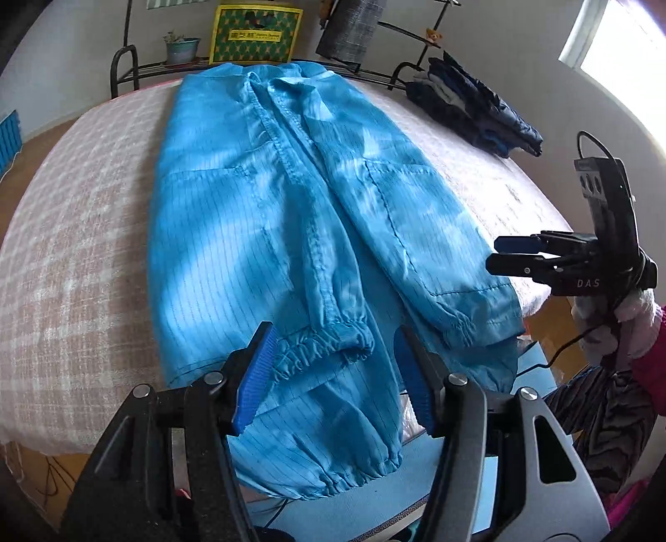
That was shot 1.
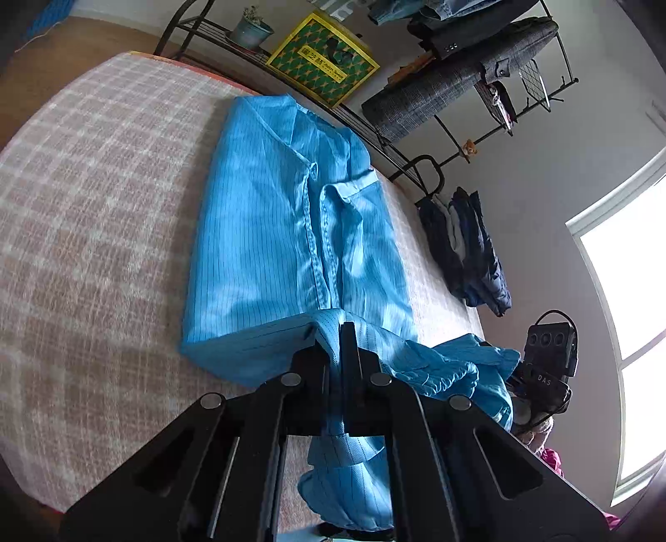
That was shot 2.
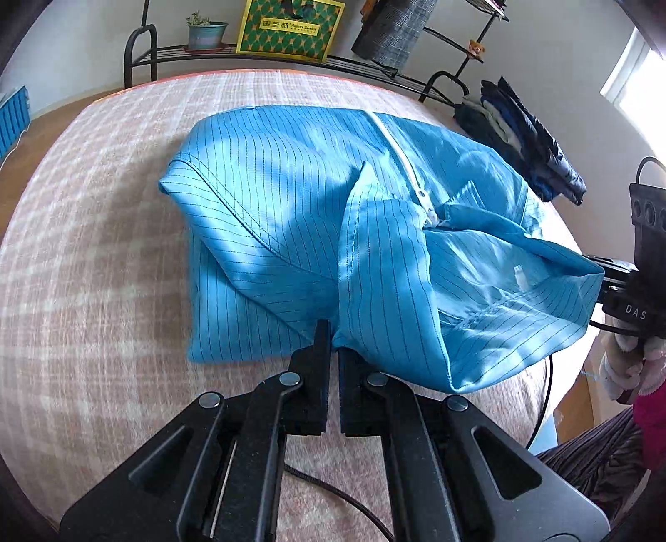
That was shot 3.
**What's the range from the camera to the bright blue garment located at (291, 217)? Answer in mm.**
145mm

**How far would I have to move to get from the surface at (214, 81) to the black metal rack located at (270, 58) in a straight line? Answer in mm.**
538mm

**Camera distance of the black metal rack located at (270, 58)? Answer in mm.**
670mm

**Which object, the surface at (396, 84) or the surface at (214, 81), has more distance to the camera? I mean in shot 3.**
the surface at (396, 84)

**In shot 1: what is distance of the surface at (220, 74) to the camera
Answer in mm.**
371mm

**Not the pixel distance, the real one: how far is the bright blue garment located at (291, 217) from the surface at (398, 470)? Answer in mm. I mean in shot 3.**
132mm

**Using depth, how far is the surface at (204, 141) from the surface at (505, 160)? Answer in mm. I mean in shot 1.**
743mm

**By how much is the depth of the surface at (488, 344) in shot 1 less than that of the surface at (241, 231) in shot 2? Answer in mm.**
84mm

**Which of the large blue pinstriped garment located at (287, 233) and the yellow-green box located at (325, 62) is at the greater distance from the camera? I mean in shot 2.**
the yellow-green box

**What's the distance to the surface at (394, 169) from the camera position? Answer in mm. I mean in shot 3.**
201mm

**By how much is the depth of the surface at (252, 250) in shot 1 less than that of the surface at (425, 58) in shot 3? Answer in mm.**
875mm

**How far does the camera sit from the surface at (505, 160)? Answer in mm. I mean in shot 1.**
576mm

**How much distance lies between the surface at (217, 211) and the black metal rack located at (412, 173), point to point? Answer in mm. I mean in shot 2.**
1312mm

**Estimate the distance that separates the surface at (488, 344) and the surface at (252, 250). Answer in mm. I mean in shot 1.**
178mm

